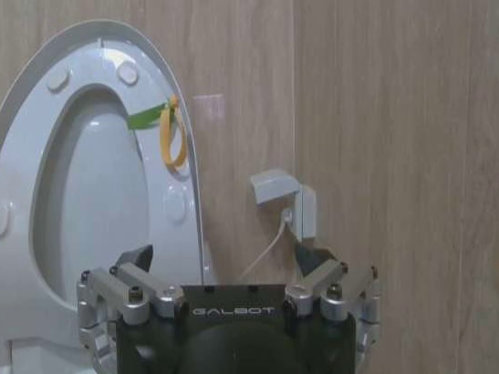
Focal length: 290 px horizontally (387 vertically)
the yellow strip @ column 172, row 108 grasp width: 0.046 m
the toilet bowl @ column 77, row 190 camera range: 0.565 m
